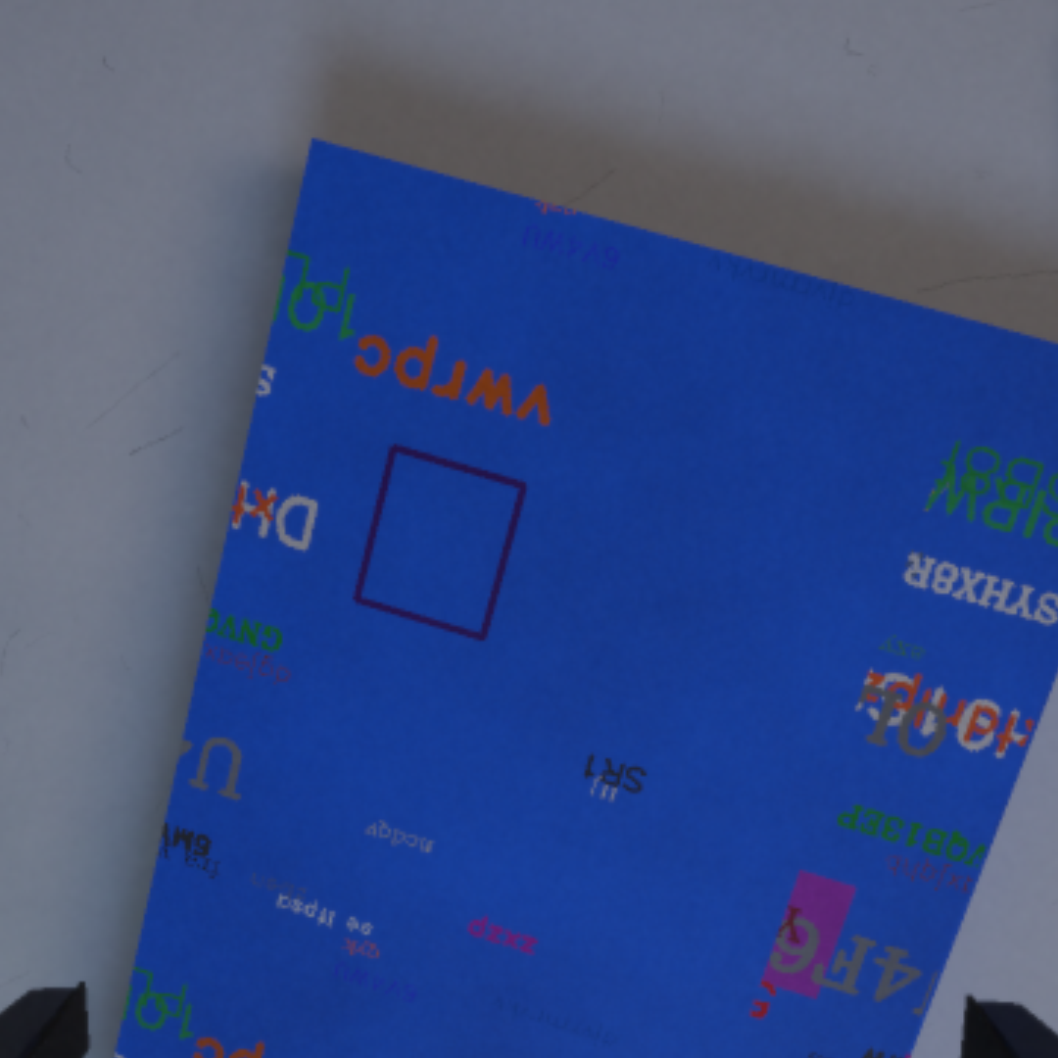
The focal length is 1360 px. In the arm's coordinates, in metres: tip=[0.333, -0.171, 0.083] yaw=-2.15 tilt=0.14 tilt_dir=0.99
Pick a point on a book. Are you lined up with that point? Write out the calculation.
Book: at (592, 759)
Going straight down, the gripper lands at: (606, 759)
Gap right in the picture: about -0.002 m
Gap up in the picture: about 0.000 m
Picture right, in the arm's axes = (cos(yaw), sin(yaw)) = (cos(-2.15), sin(-2.15)) = (-0.547, -0.837)
Picture up, in the arm's axes = (-sin(yaw), cos(yaw)) = (0.837, -0.547)
Move = gap right * picture right + gap up * picture up = -0.002 * (-0.547, -0.837) + 0.000 * (0.837, -0.547) = (0.001, 0.002) m
New position = tip + move = (0.333, -0.171) + (0.001, 0.002) = (0.334, -0.169) m
Distance to move = sqrt(0.001^2 + 0.002^2) = 0.002 m
Lined up (within 0.02 m)? 0.002 < 0.02, so yes
